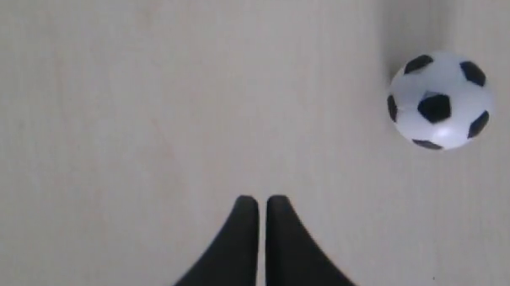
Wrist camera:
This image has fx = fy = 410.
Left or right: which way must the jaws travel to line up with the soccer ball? Right
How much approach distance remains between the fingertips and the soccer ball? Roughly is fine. Around 3 cm
